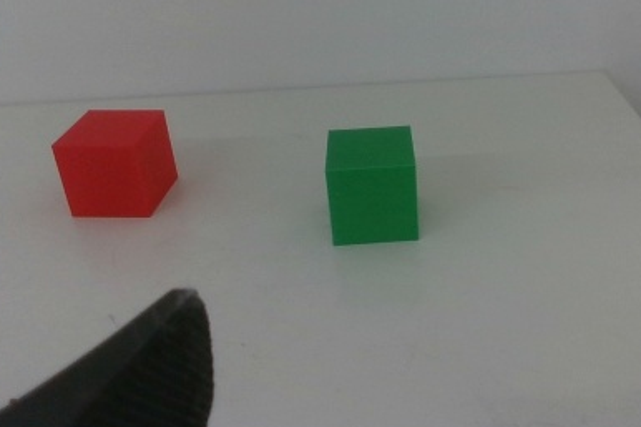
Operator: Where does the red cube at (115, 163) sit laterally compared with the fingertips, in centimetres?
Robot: left by 18
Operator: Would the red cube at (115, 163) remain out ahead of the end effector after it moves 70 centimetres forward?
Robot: no
